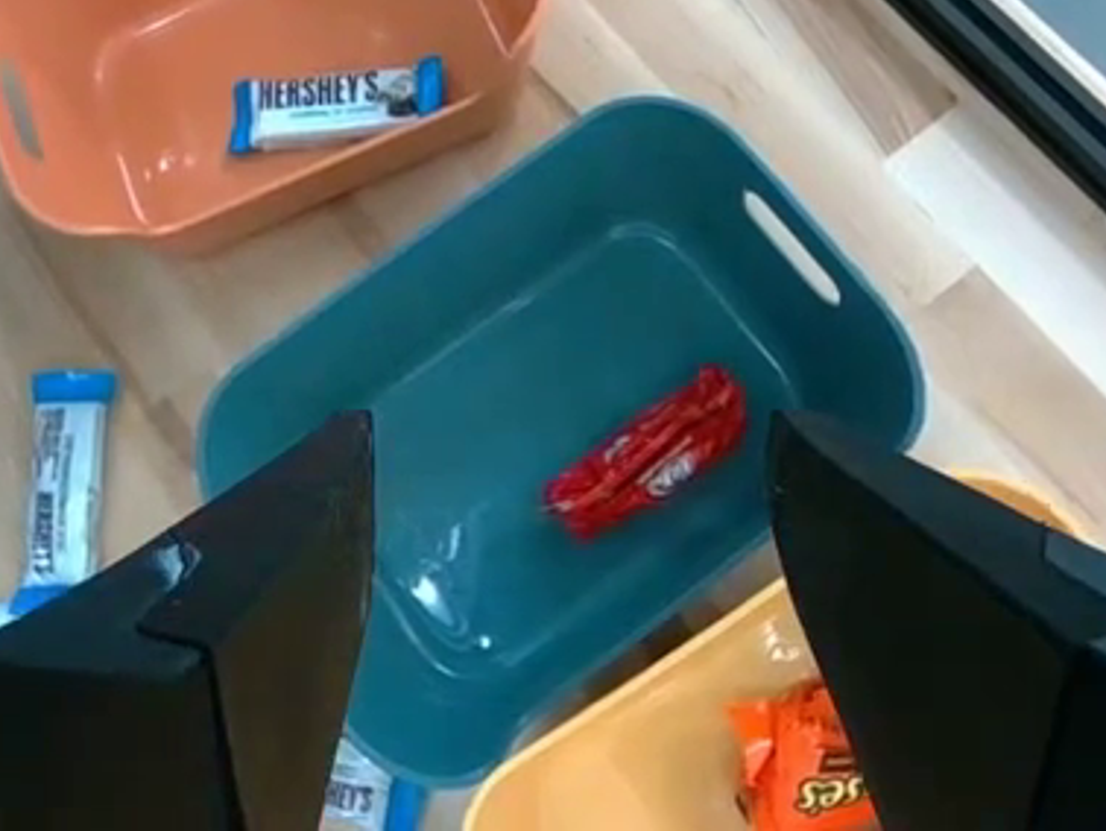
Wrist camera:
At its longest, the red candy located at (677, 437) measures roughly 3.2 inches.
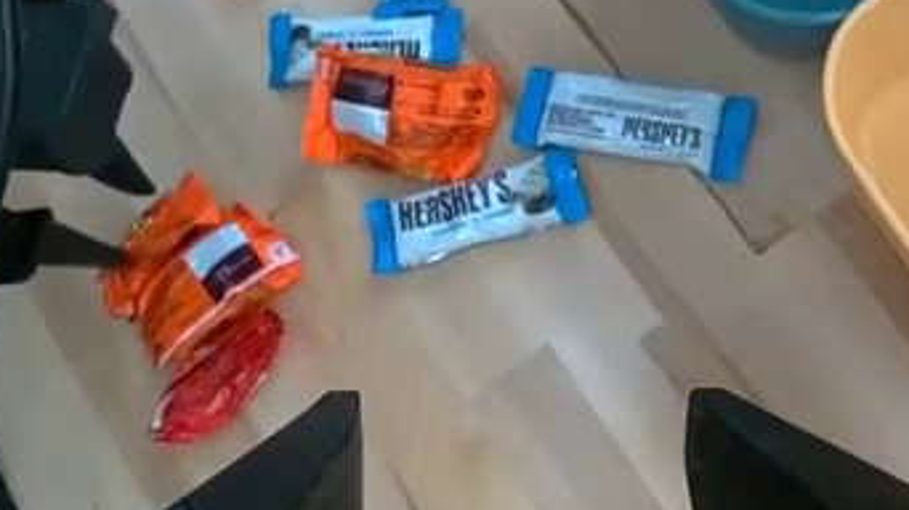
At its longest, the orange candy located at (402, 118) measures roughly 3.4 inches.
